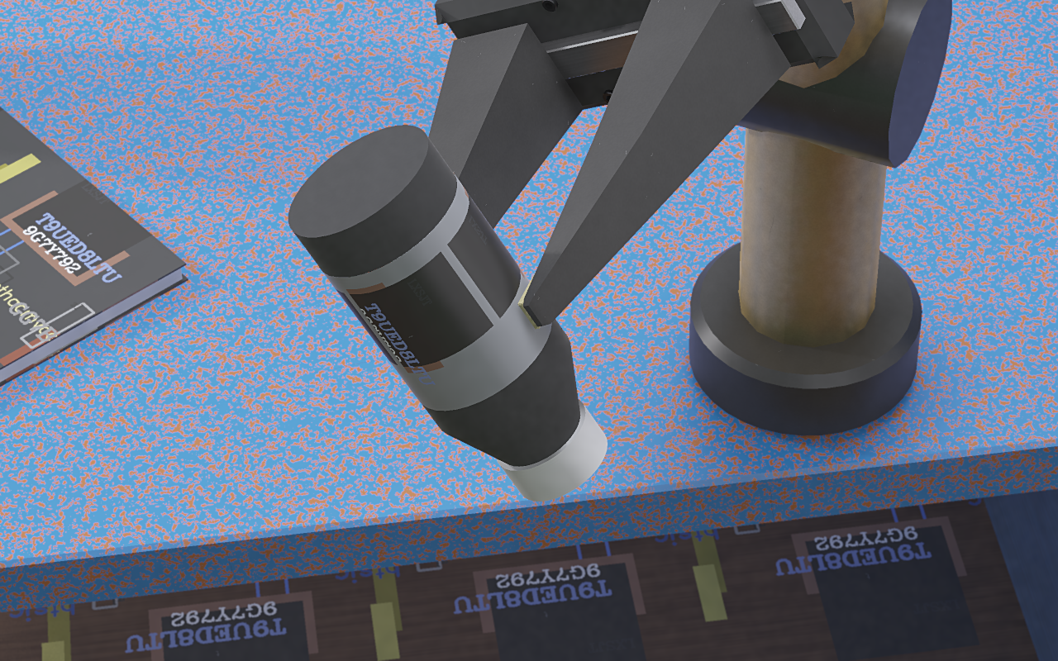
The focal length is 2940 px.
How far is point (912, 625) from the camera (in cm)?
213.9
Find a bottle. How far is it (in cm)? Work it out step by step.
Pixel: (448, 307)
Edges: (336, 152), (580, 483)
Apparent span = √((580 − 336)² + (483 − 152)²) = 411 px
True span ≈ 11.9 cm
Distance = focal length × true span ÷ apparent span = 2940 × 11.9 ÷ 411 = 85.1 cm
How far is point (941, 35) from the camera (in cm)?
112.0
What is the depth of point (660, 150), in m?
0.840
